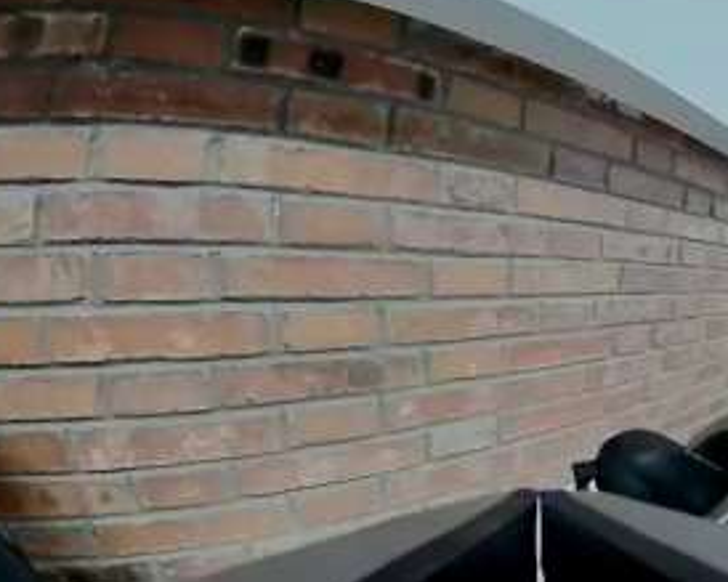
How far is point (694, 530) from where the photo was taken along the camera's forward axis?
5.9cm

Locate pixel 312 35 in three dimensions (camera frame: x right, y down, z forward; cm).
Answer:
(-7.2, -27.5, 42.1)

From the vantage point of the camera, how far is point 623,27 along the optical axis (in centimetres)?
35.4

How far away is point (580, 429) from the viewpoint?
2.043 feet

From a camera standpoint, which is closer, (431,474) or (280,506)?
(280,506)

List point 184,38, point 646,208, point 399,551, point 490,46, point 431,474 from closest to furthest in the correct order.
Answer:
point 399,551, point 184,38, point 490,46, point 431,474, point 646,208

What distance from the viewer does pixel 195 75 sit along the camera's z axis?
0.40 meters

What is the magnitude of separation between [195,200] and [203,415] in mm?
227

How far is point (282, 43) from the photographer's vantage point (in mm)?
415

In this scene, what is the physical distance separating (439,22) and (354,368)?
40.6 centimetres

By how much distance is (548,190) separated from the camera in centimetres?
52.8

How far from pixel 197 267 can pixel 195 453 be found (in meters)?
0.20

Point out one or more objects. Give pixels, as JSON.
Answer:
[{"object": "case", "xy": [665, 474]}]

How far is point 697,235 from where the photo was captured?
63.9cm

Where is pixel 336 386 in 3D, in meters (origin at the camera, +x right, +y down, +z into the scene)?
(-0.036, 0.113, 0.493)

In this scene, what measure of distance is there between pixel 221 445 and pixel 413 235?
330 mm

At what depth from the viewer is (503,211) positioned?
515mm
